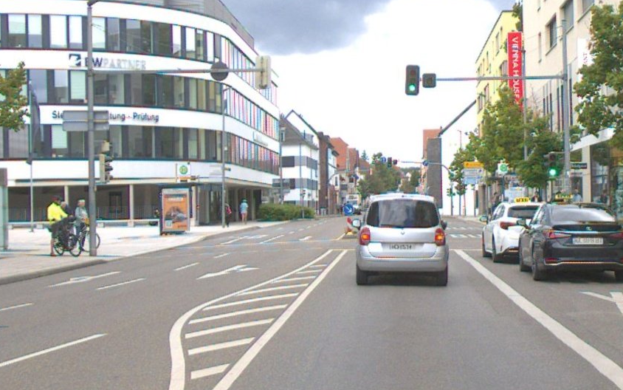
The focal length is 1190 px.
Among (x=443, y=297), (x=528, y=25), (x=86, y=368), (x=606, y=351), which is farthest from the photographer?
(x=528, y=25)

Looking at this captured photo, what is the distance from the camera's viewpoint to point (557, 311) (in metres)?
16.0

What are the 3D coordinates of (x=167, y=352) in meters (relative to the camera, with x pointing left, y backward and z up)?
(1.38, -11.73, -1.45)

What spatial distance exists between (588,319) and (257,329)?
4.37 m

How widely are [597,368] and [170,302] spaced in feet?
29.2

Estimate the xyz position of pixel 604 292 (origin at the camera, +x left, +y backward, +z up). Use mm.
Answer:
(-4788, -19151, -1529)

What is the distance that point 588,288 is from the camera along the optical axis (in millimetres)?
20157

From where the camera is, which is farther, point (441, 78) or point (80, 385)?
point (441, 78)

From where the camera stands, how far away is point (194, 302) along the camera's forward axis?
17927 mm

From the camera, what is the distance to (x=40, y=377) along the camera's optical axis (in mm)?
10390

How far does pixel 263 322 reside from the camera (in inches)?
564

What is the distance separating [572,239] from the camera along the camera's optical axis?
21622mm

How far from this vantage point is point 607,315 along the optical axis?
15.5 metres

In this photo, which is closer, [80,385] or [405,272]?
[80,385]

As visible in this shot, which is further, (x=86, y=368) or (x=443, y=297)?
(x=443, y=297)

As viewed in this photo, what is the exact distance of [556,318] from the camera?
1499cm

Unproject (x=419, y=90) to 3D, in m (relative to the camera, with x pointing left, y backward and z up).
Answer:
(-3.90, -42.81, 3.60)

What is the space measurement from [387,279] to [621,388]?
12.8m

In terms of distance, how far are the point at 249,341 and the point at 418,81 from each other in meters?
31.2

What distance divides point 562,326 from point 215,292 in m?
7.32

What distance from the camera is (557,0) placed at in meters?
62.7

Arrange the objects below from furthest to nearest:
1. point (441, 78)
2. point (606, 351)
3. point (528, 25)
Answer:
1. point (528, 25)
2. point (441, 78)
3. point (606, 351)

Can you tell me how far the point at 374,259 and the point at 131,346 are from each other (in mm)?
8553
